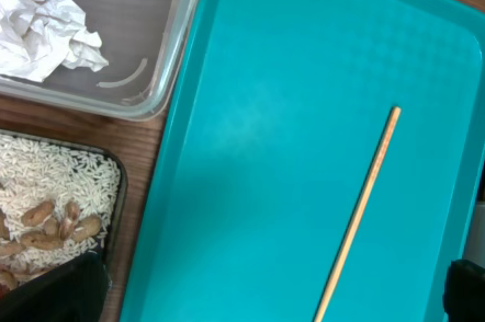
the chopstick at (374, 169) left/right of gripper: right
the chopstick at (374, 169) approach depth from the jaw tips: 220 mm
